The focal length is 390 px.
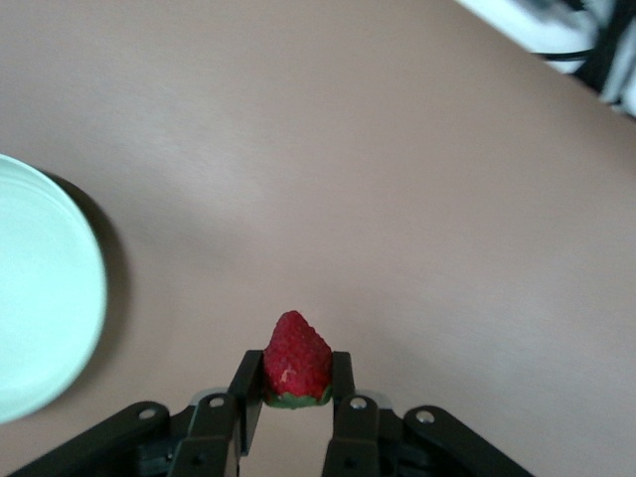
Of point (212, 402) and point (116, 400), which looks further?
point (116, 400)

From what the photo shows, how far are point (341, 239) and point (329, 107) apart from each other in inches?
4.09

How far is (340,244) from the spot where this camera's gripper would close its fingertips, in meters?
0.153

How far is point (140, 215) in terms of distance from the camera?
300 mm

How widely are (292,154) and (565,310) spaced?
25.0 cm

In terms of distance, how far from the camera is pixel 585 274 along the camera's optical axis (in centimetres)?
30.5

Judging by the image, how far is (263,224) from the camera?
30.1 cm

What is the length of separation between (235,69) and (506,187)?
23.3 cm

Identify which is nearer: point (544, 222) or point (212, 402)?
point (212, 402)

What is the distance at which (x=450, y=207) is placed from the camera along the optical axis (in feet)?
0.994

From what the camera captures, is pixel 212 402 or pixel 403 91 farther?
pixel 403 91

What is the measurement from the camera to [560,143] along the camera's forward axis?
0.304m

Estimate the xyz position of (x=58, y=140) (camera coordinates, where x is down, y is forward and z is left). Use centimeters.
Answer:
(-8.0, 29.8, 20.5)

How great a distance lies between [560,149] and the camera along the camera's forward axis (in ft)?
0.997

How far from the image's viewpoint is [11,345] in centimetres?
29.2

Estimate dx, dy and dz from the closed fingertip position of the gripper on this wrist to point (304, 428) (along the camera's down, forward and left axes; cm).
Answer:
(8.5, 13.9, 0.3)

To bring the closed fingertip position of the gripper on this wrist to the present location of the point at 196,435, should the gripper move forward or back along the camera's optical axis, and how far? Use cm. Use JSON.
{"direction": "back", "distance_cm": 6.8}

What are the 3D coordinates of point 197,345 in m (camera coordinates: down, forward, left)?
(0.081, 0.302, 0.097)

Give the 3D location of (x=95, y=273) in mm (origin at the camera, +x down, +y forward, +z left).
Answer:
(23, 286, 168)

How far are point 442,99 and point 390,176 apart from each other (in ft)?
0.242

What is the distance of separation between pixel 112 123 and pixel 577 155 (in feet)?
1.207

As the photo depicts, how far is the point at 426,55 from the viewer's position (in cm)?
30.2

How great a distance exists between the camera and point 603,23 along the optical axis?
286mm

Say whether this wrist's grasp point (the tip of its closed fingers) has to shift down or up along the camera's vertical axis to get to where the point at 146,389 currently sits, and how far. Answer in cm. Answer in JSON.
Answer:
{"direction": "down", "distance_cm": 5.3}

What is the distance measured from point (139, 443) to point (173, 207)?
22.5 centimetres
